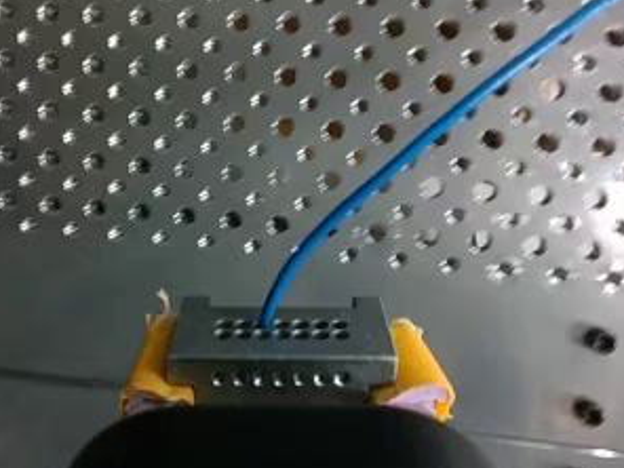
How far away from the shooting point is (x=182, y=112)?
258mm

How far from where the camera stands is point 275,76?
0.25 meters

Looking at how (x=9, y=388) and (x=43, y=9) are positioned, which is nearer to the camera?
(x=43, y=9)

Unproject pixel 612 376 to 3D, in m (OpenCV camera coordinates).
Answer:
(0.117, 0.056, 0.256)

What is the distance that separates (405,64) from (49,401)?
0.698 ft

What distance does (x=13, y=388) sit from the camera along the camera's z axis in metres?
0.28

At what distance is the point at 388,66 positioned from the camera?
0.25 metres

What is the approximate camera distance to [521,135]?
24.7cm

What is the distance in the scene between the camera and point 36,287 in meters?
0.28

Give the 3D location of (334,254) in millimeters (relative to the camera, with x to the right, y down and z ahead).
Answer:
(9, 8, 260)

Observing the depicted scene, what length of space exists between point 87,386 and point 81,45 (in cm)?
14.8

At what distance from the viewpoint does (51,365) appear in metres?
0.28

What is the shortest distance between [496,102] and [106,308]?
0.18 metres

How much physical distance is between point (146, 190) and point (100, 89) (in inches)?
1.80

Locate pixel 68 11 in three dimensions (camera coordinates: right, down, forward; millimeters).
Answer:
(-100, -91, 257)

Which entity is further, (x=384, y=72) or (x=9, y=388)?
(x=9, y=388)

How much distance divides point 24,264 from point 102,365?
0.06m

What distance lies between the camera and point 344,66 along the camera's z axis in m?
0.25

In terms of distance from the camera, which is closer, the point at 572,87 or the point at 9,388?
the point at 572,87

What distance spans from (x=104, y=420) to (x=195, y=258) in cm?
8.8

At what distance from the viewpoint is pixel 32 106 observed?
0.26 metres
